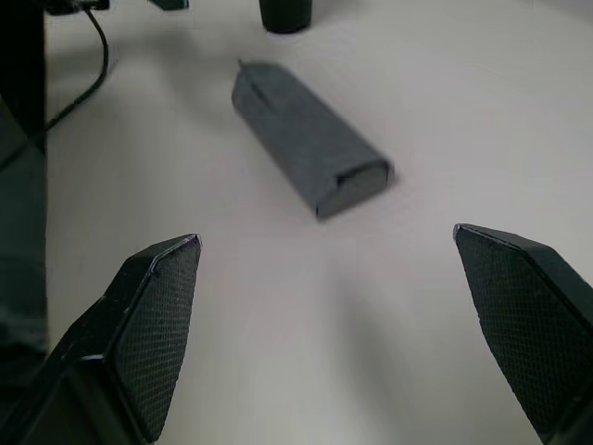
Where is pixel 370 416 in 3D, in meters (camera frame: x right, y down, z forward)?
(0.037, 0.091, 0.169)

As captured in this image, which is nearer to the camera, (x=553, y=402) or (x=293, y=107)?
(x=553, y=402)

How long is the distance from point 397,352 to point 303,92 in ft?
0.703

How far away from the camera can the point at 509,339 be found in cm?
7.6

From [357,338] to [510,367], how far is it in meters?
0.125

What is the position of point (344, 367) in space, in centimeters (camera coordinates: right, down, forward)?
(2.7, 7.5, 18.7)

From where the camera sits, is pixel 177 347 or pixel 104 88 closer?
pixel 177 347

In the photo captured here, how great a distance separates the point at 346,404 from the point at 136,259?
141 millimetres

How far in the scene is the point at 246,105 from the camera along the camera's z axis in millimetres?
309

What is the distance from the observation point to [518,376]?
0.073m

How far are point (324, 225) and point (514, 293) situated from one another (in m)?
0.177

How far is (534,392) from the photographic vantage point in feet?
0.224

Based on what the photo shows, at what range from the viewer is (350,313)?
204 millimetres

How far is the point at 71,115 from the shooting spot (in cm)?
34.0

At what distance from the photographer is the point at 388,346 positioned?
188 mm

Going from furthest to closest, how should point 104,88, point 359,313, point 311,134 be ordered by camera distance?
1. point 104,88
2. point 311,134
3. point 359,313

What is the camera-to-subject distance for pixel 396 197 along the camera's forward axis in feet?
0.864

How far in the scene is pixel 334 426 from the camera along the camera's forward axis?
0.170 meters

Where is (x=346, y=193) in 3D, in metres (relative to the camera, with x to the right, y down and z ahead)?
(0.037, -0.019, 0.244)

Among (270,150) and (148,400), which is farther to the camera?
(270,150)

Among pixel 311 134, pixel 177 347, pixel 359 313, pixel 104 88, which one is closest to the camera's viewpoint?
pixel 177 347
